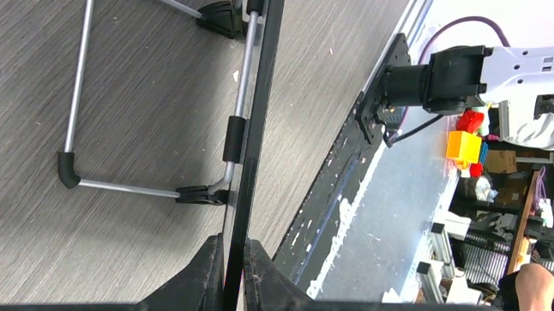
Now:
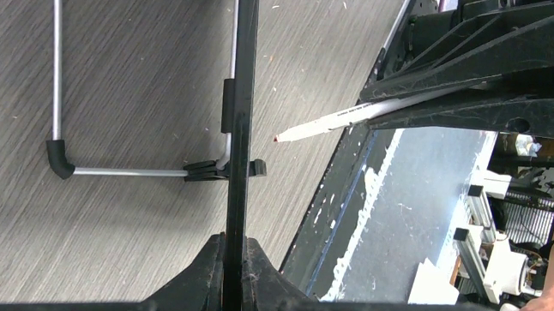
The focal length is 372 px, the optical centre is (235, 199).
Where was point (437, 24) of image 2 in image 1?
[411, 75]
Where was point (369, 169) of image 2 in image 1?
[344, 199]
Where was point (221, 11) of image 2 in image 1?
[225, 47]
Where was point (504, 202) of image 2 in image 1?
[464, 243]
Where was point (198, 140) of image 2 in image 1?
[195, 159]
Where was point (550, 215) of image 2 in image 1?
[505, 258]
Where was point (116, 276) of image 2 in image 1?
[110, 278]
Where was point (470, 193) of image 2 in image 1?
[433, 230]
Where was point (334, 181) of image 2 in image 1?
[312, 207]
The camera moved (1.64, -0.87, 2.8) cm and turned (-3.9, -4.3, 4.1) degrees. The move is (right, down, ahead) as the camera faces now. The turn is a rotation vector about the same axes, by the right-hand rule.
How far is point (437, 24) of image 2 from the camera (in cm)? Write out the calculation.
Match in image 1: (411, 75)
Lens distortion: small
Corrected for the turn = (411, 75) rotated by (3.9, 4.3, -4.1) degrees = (441, 26)
Shift in x = 441 - 437 = 4 px, too small to triangulate
Depth by eye ≈ 50.1 cm
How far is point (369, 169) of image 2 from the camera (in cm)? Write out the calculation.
Match in image 1: (344, 199)
Lens distortion: small
Corrected for the turn = (344, 199) rotated by (3.9, 4.3, -4.1) degrees = (374, 164)
Shift in x = 374 - 369 = 5 px, too small to triangulate
Depth by eye ≈ 51.7 cm
